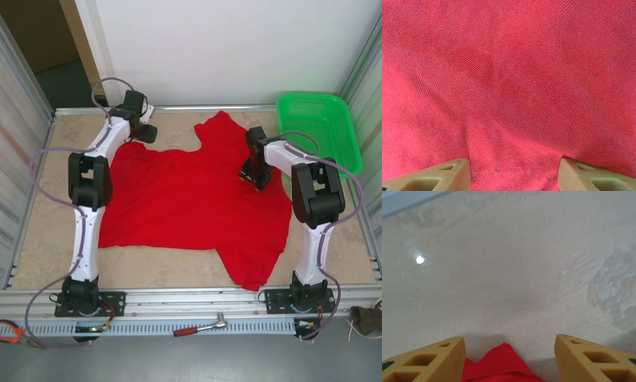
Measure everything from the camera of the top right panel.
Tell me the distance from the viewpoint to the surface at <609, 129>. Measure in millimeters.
78 mm.

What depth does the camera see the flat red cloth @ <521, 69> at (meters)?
0.073 m.

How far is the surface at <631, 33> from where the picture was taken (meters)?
0.066 m.

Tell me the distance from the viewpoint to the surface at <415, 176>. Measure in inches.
2.9 in.

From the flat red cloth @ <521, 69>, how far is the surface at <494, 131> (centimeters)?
3.1 cm.

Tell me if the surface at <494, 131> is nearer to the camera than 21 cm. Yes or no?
Yes.

